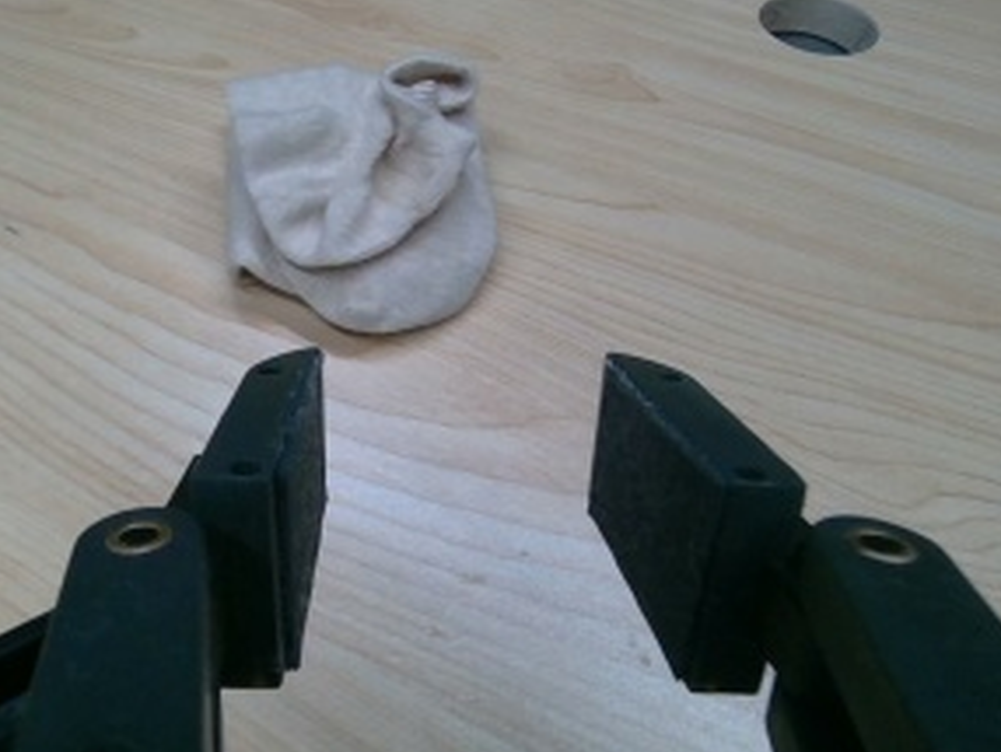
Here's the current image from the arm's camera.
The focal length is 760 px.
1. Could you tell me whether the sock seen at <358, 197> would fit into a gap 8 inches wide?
yes
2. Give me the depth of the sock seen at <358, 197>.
21.9 centimeters
